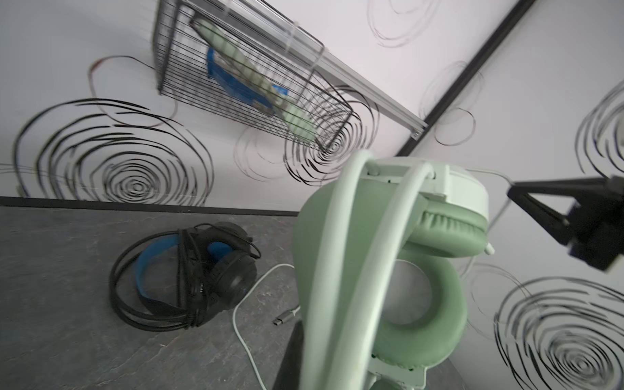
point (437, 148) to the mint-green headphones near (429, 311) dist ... 74.2 centimetres
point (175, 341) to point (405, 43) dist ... 74.6 centimetres
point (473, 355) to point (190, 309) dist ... 78.1 centimetres
